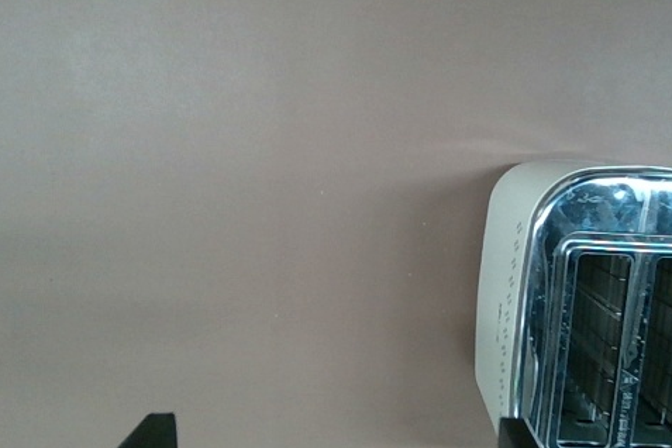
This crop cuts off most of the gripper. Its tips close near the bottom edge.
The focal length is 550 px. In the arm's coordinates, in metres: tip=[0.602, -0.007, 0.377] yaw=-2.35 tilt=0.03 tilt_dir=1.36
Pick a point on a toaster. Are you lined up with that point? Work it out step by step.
Toaster: pixel (614, 281)
Spot straight below the gripper: (373, 239)
Gap right in the picture ≈ 0.171 m
Gap up in the picture ≈ -0.005 m
Picture right, in the arm's axes = (cos(yaw), sin(yaw)) = (cos(-2.35), sin(-2.35)) = (-0.703, -0.711)
Picture up, in the arm's axes = (-sin(yaw), cos(yaw)) = (0.711, -0.703)
Move = gap right * picture right + gap up * picture up = 0.171 * (-0.703, -0.711) + (-0.005) * (0.711, -0.703) = (-0.124, -0.118) m
Goal = tip + move = (0.602, -0.007) + (-0.124, -0.118) = (0.478, -0.125) m
Length of the move = sqrt((-0.124)^2 + (-0.118)^2) = 0.171 m
Lined up (within 0.02 m)? 0.171 >= 0.02, so no
